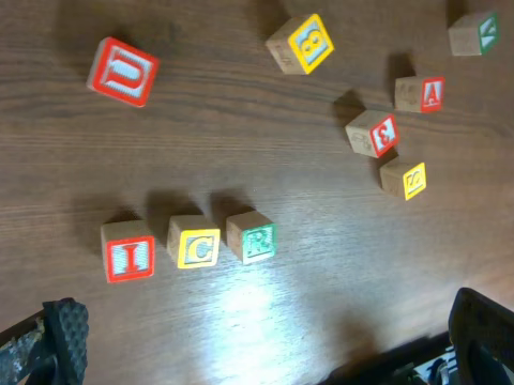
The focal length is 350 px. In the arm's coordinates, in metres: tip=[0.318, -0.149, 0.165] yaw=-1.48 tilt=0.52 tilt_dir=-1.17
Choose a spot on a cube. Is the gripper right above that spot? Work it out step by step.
Cube: at (126, 239)
Going straight down, the gripper lands at: (135, 173)
Error right in the picture ≈ -0.013 m
Error up in the picture ≈ -0.036 m
Picture right, in the arm's axes = (cos(yaw), sin(yaw)) = (cos(-1.48), sin(-1.48)) = (0.091, -0.996)
Picture up, in the arm's axes = (-sin(yaw), cos(yaw)) = (0.996, 0.091)
Move = error right * picture right + error up * picture up = -0.013 * (0.091, -0.996) + (-0.036) * (0.996, 0.091) = (-0.037, 0.010) m
New position = tip + move = (0.318, -0.149) + (-0.037, 0.010) = (0.281, -0.139) m
Distance to move = sqrt((-0.037)^2 + 0.010^2) = 0.038 m
Lined up (within 0.02 m)? 0.038 >= 0.02, so no
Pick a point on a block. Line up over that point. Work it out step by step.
Block: at (124, 67)
Going straight down, the gripper lands at: (135, 173)
Error right in the picture ≈ -0.006 m
Error up in the picture ≈ 0.070 m
Picture right, in the arm's axes = (cos(yaw), sin(yaw)) = (cos(-1.48), sin(-1.48)) = (0.091, -0.996)
Picture up, in the arm's axes = (-sin(yaw), cos(yaw)) = (0.996, 0.091)
Move = error right * picture right + error up * picture up = -0.006 * (0.091, -0.996) + 0.070 * (0.996, 0.091) = (0.069, 0.012) m
New position = tip + move = (0.318, -0.149) + (0.069, 0.012) = (0.387, -0.137) m
Distance to move = sqrt(0.069^2 + 0.012^2) = 0.070 m
Lined up before the move (within 0.02 m)? 0.070 >= 0.02, so no
